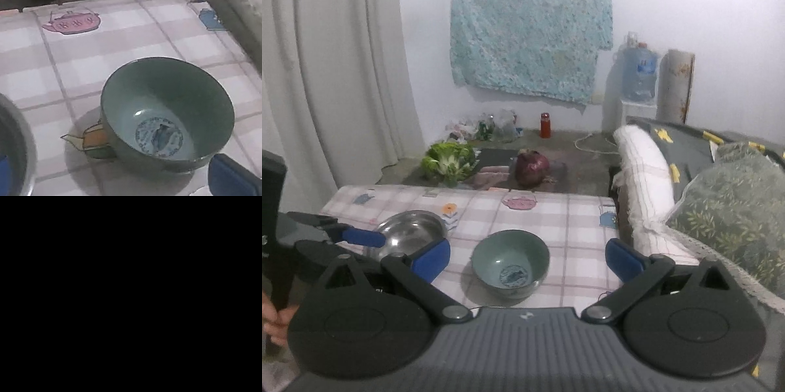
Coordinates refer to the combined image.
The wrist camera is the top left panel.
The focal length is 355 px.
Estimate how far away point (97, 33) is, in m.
0.439
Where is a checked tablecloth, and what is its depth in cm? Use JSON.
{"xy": [107, 46], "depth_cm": 42.4}
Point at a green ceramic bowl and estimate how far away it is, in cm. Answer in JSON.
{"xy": [165, 118], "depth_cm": 34.7}
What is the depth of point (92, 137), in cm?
33.2
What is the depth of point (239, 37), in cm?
47.3
